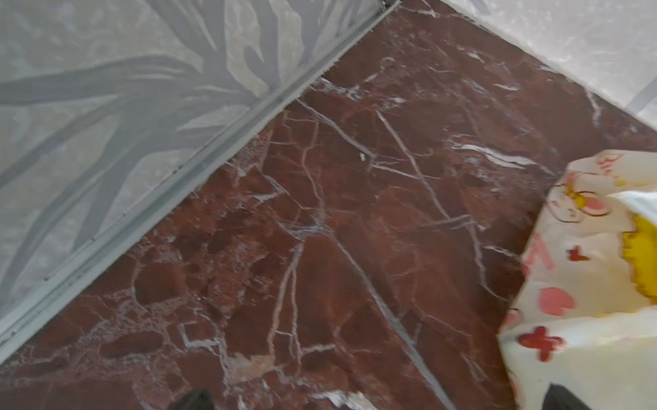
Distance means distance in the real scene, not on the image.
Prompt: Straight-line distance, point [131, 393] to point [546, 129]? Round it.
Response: 47 cm

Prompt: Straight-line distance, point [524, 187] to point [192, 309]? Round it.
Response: 34 cm

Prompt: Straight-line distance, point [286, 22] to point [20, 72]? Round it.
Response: 25 cm

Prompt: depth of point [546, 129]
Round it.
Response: 37 cm

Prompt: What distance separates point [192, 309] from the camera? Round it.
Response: 27 cm

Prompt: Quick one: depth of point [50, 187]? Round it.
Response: 29 cm

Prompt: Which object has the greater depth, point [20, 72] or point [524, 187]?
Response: point [524, 187]

